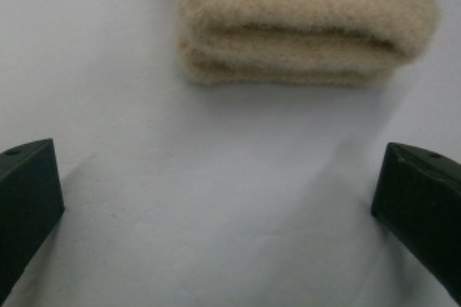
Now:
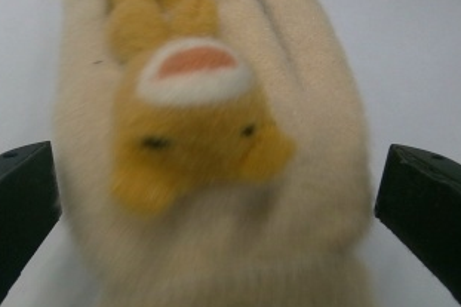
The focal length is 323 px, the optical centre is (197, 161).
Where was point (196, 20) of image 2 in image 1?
out of view
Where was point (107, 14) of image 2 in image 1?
out of view
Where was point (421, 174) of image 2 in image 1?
on the gripper
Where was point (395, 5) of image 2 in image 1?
out of view
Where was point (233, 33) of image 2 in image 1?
out of view
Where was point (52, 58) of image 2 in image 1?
out of view
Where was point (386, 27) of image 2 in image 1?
out of view
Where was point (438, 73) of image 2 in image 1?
out of view
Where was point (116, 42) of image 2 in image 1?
out of view
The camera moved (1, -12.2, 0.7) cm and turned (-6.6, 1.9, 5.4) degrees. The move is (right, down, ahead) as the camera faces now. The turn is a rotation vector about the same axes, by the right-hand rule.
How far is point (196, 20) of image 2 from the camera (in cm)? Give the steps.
In image 1: out of view, so can't triangulate
Depth by eye ≈ 12.4 cm
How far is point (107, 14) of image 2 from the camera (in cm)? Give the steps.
In image 1: out of view, so can't triangulate
Depth by eye ≈ 12.9 cm
